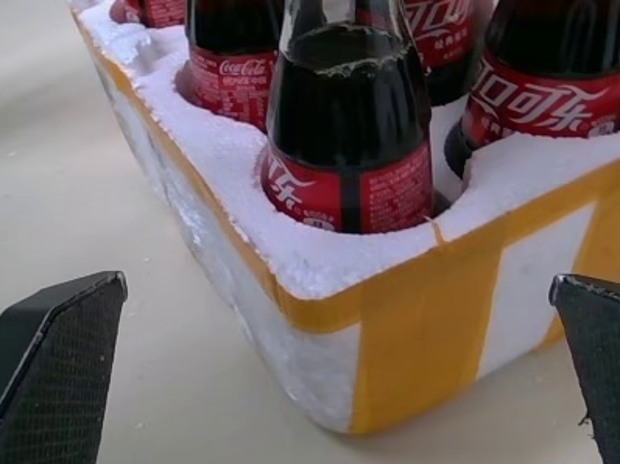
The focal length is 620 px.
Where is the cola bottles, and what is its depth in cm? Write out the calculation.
Location: (348, 119)
Opposite edges: (278, 59), (419, 59)
Size in pixels = 419 - 278 = 141 px
True size ≈ 3.7 cm
Depth = focal length · true size / size in pixels = 620 · 3.7 / 141 = 16.3 cm
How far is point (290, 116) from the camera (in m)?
0.166
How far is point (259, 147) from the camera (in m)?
0.206
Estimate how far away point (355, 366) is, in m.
0.185
